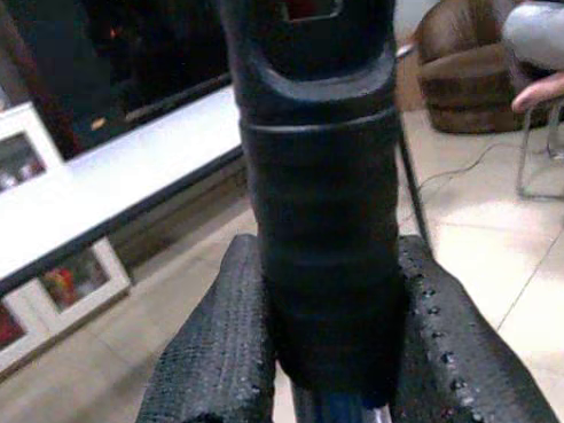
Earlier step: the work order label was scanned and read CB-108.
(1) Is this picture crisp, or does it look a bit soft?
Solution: A bit soft and grainy
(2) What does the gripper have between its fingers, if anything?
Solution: A black ribbed handle
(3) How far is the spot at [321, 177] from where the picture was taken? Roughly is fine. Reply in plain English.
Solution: The spot at [321, 177] has a depth from the camera of 63 mm.
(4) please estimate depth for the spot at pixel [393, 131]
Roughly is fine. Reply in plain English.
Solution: The z-distance from the camera to the spot at pixel [393, 131] is 66 mm.
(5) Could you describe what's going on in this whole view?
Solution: Two dark gripper fingers are closed around a black ribbed handle in an indoor room with a pale tiled floor. On the left is a long white surface with glass-fronted white cabinets and a large dark panel behind it. On the right are a brown, shiny padded seat, some metal legs and part of a person's hand.
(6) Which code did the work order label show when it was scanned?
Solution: CB-108
